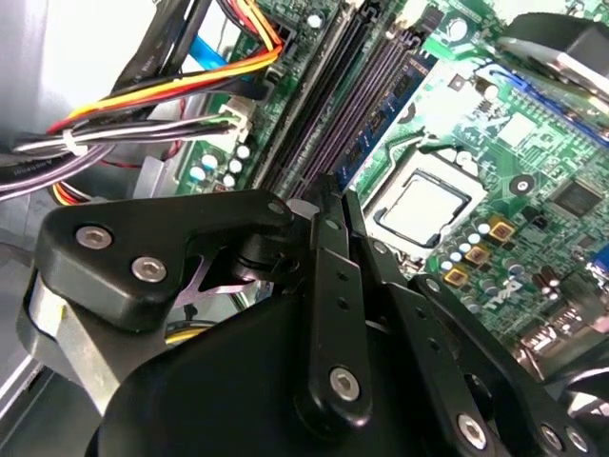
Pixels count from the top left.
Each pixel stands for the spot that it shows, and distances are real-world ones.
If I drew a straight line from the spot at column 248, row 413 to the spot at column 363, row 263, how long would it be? Around 0.07 m.
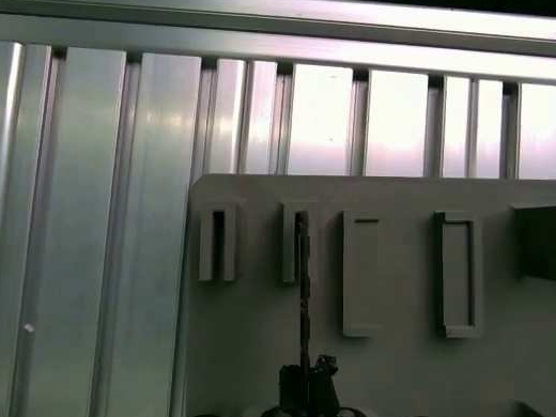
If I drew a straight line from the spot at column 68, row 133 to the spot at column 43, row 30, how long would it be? Around 0.06 m.
